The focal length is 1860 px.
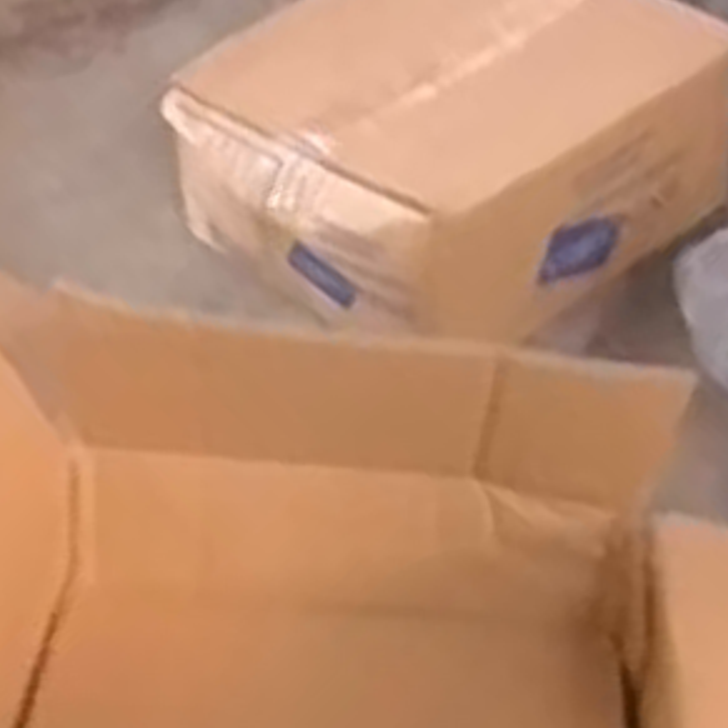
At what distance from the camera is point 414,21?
4.442 feet

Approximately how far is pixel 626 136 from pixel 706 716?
53.2 cm

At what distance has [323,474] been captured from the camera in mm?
957

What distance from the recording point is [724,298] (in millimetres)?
1188

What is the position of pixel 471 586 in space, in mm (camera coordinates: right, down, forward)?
(56, 117, 981)

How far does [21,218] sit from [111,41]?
257mm

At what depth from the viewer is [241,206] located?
1.260 meters

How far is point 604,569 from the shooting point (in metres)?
0.976

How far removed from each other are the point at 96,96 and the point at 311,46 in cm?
24.2

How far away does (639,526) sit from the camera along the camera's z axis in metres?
0.960

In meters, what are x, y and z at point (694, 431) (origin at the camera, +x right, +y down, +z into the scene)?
(0.212, 0.044, 1.213)

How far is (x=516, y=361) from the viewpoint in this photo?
871mm

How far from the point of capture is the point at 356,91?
129.1 cm

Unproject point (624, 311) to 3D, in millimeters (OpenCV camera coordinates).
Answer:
(184, -37, 1338)

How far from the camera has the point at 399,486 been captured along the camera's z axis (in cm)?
95.9
